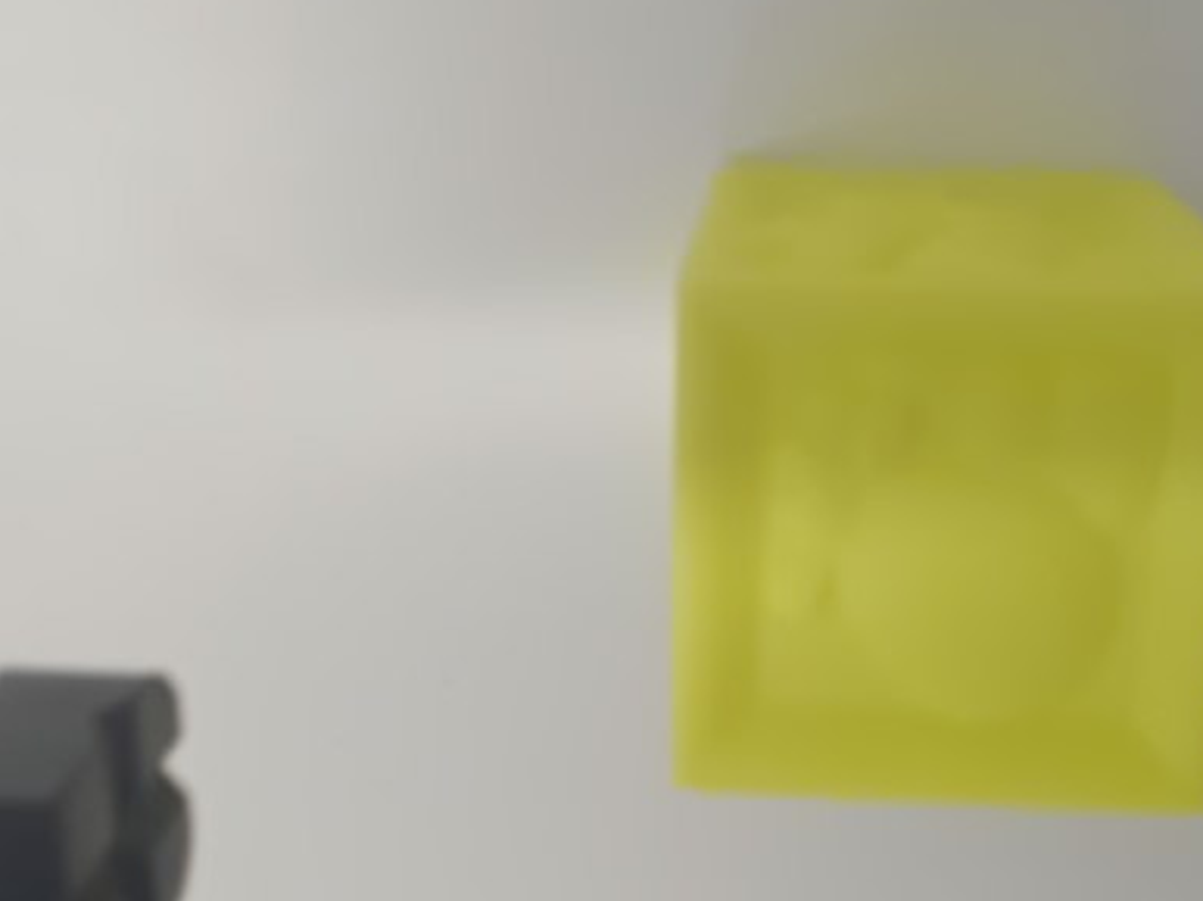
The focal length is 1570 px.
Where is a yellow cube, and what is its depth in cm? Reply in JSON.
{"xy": [973, 385], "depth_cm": 14.6}
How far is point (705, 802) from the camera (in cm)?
21.8
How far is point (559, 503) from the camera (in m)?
0.20
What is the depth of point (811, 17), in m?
0.19
